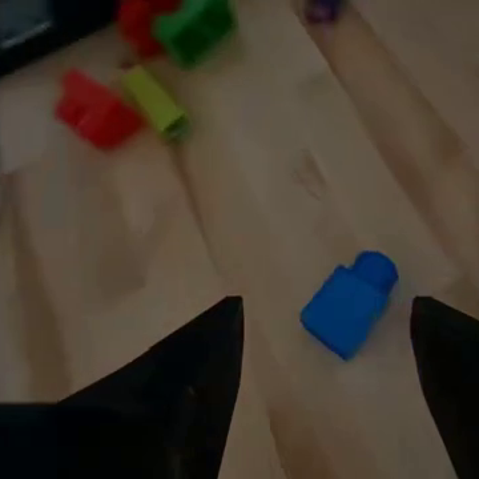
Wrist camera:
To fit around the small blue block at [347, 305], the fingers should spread 3.5 centimetres.
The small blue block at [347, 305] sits 23.4 centimetres from the camera.
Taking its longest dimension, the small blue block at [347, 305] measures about 6.1 centimetres.
